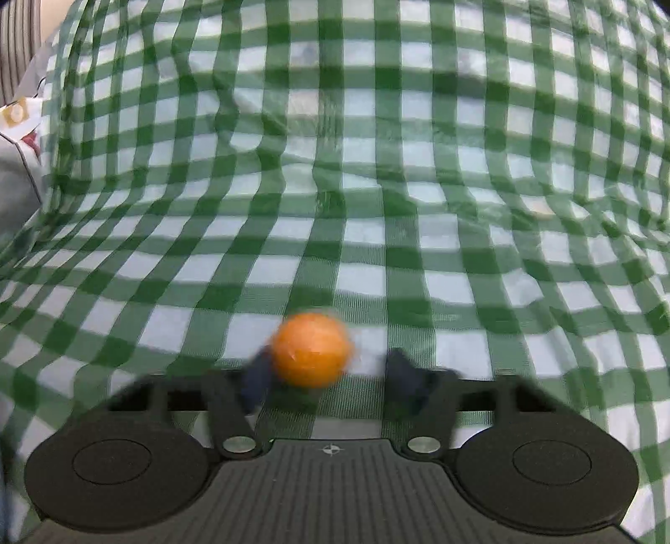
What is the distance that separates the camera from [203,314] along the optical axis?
186 millimetres

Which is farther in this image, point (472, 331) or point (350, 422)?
point (472, 331)

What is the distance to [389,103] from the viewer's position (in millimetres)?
287

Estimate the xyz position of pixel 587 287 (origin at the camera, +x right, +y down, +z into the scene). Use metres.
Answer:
(0.208, 0.005, 0.192)

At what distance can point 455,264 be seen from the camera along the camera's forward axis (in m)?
0.218

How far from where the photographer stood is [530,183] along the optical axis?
278 millimetres

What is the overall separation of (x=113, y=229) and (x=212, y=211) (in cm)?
11.7

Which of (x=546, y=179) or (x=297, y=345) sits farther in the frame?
(x=546, y=179)

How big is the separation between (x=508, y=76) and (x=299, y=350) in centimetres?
34.4

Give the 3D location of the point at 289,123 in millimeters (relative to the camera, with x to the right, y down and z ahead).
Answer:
(-45, -165, 298)

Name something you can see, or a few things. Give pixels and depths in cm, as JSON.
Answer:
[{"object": "lone round orange fruit", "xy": [311, 349], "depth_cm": 13.8}]

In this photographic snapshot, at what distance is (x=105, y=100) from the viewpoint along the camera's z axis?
0.954ft

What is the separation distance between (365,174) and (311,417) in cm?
22.7

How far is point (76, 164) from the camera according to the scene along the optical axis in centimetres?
30.9

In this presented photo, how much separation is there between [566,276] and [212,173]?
355 mm

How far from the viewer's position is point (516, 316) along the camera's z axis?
17.6 centimetres

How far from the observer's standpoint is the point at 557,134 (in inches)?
10.23

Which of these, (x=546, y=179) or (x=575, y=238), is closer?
(x=575, y=238)
